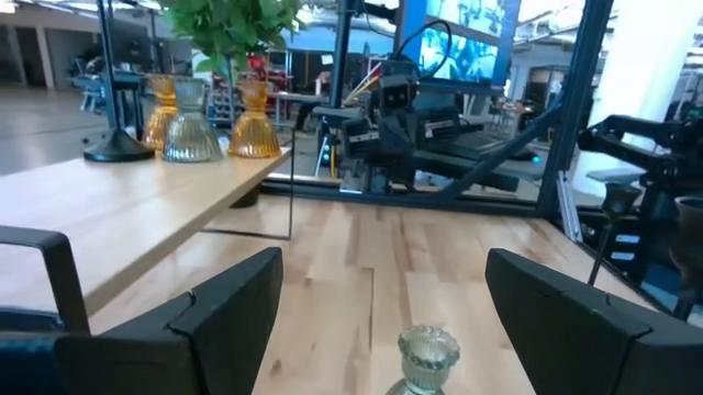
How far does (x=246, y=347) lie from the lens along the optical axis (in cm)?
8.0

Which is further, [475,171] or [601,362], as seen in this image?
[475,171]

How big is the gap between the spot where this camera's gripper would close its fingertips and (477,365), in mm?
282

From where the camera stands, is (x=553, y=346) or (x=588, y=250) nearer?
(x=553, y=346)

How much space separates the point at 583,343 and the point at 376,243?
0.48m

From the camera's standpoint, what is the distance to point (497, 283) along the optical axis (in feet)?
0.33

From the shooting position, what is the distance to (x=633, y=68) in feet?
8.55

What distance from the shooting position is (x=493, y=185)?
2.584 ft

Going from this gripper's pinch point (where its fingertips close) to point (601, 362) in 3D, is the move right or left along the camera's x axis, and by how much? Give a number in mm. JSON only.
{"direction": "right", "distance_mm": 35}

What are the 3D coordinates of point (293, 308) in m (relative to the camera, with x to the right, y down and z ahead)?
(-0.067, 0.119, 0.389)

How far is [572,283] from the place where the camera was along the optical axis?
3.13 inches

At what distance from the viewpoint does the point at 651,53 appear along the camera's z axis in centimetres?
251.8

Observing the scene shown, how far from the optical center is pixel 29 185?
1.022ft

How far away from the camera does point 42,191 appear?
0.999ft

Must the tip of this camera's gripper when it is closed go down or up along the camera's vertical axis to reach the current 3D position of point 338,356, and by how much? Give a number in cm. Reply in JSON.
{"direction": "down", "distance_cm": 12.7}

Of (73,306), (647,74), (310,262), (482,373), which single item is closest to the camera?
(73,306)

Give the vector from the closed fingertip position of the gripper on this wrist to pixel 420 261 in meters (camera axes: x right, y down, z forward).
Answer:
(0.084, 0.069, 0.403)

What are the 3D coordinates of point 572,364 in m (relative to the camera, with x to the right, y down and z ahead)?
(0.044, 0.033, 0.071)

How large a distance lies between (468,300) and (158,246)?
34.7 cm

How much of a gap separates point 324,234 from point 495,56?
0.94 meters

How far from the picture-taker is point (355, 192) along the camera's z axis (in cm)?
71.3

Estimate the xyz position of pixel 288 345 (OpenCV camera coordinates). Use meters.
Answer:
(-0.063, 0.138, 0.339)

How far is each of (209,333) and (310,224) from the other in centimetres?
52.7

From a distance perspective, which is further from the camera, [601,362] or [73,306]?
[73,306]

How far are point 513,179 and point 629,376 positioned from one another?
78.8 cm

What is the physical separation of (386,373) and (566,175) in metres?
0.56

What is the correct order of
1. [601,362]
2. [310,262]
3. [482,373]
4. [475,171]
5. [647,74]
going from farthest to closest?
1. [647,74]
2. [475,171]
3. [310,262]
4. [482,373]
5. [601,362]
